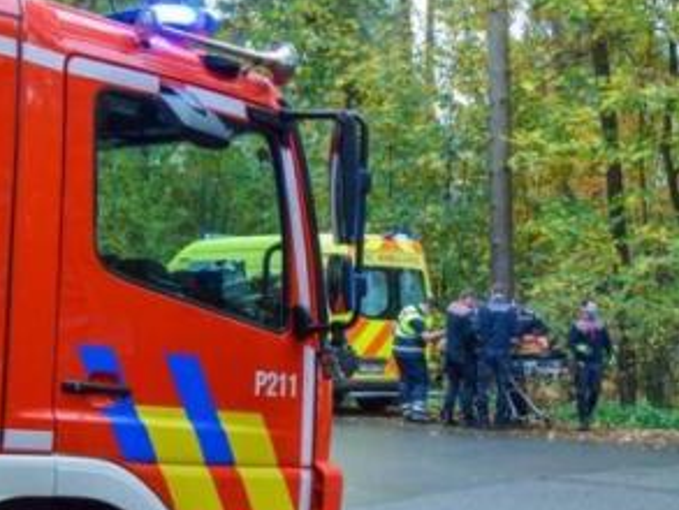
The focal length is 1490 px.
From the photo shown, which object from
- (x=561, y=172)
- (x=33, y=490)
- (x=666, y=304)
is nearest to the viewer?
(x=33, y=490)

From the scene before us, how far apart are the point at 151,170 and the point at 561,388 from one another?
1618 cm

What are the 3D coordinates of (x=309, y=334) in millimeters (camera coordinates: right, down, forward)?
(-112, 294, 5511)

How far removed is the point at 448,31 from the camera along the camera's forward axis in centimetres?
2708

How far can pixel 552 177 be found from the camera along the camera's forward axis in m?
25.1

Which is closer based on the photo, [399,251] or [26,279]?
[26,279]

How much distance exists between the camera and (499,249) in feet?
72.0

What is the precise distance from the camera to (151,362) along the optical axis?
16.2 ft

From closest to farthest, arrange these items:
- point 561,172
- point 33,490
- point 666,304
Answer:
point 33,490 → point 666,304 → point 561,172

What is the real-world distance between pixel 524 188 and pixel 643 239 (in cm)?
574

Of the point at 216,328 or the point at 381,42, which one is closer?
the point at 216,328

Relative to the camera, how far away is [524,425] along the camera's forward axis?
61.5 ft

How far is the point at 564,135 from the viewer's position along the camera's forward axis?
2209 centimetres

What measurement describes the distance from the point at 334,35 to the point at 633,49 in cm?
580

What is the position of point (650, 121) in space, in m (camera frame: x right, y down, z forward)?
(4.61, -1.98, 22.27)

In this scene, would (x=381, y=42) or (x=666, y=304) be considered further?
(x=381, y=42)

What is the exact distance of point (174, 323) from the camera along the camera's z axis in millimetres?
5035

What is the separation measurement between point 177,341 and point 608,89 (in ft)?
57.1

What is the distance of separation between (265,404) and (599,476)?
30.0 feet

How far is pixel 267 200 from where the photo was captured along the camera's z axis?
18.1 ft

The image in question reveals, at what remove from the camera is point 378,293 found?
70.9ft

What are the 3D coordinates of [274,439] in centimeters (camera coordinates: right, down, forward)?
(-23, 66, 539)

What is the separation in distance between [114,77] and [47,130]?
0.34 metres
